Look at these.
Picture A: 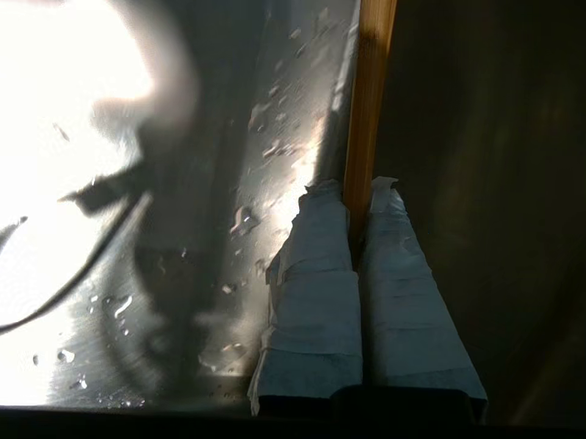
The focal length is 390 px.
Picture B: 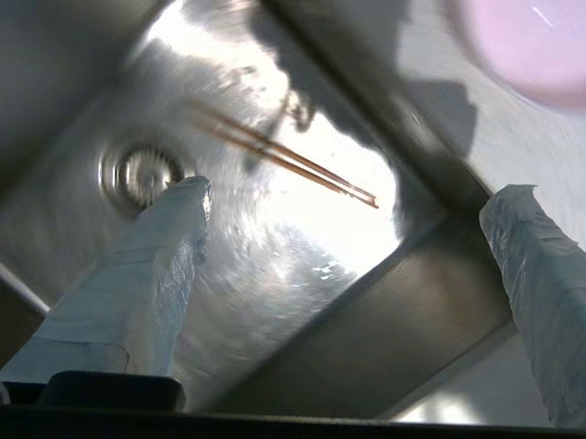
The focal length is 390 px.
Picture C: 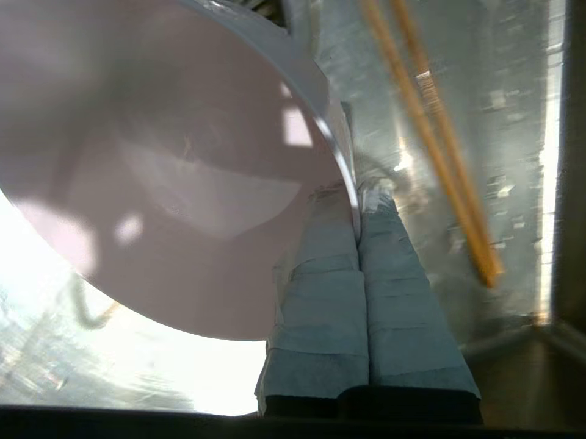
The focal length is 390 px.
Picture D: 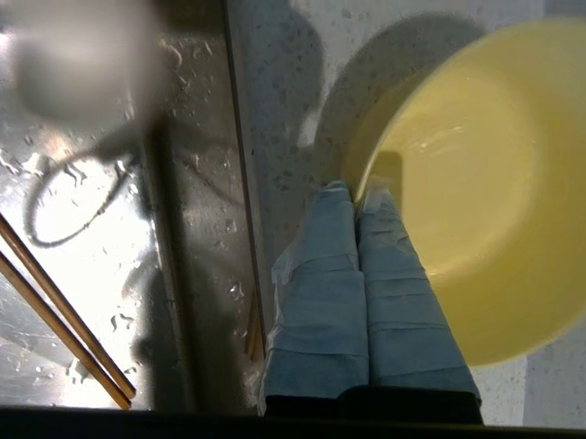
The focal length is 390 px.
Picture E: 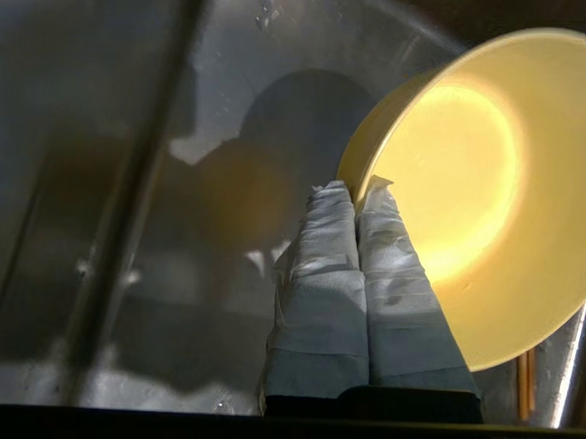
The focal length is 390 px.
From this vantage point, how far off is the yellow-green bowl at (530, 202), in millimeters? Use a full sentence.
From the lens, the yellow-green bowl at (530, 202) is about 188 mm away.

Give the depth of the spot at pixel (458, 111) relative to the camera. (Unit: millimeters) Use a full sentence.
From the look of it, the spot at pixel (458, 111) is 170 mm from the camera.

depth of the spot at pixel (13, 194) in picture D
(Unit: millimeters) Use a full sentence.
The z-distance from the camera to the spot at pixel (13, 194) in picture D is 306 mm.

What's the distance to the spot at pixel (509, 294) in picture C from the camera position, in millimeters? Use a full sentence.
The range from the camera to the spot at pixel (509, 294) in picture C is 319 mm.

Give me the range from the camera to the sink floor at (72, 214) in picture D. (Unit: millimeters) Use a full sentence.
The depth at the sink floor at (72, 214) in picture D is 320 mm.

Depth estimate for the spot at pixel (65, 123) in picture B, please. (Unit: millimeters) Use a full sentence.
The picture puts the spot at pixel (65, 123) in picture B at a depth of 480 mm.

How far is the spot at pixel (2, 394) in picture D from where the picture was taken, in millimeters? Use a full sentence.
Relative to the camera, the spot at pixel (2, 394) in picture D sits at a depth of 324 mm.

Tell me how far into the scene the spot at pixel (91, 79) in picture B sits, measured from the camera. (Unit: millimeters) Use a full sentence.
The spot at pixel (91, 79) in picture B lies at roughly 450 mm from the camera.

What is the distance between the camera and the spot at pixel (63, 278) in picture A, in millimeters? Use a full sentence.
The spot at pixel (63, 278) in picture A is at a depth of 229 mm.

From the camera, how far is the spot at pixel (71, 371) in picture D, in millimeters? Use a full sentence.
The spot at pixel (71, 371) in picture D sits 339 mm from the camera.

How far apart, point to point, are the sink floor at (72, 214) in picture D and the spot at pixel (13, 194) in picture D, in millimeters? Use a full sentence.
Between the sink floor at (72, 214) in picture D and the spot at pixel (13, 194) in picture D, the distance is 42 mm.

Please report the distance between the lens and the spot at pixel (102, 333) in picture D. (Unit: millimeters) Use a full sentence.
Relative to the camera, the spot at pixel (102, 333) in picture D sits at a depth of 341 mm.

